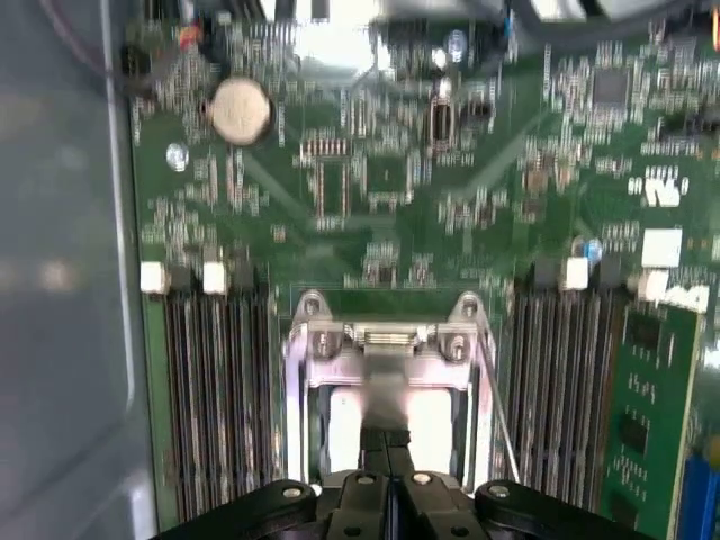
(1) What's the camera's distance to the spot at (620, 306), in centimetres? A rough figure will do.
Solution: 15 centimetres
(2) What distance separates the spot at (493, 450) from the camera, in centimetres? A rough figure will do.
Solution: 16 centimetres
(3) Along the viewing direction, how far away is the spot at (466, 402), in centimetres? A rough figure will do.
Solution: 16 centimetres
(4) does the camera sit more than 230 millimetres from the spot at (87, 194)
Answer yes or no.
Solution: no
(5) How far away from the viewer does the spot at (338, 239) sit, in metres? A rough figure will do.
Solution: 0.16 metres
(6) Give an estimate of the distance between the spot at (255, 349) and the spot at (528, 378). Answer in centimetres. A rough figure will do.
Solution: 10 centimetres
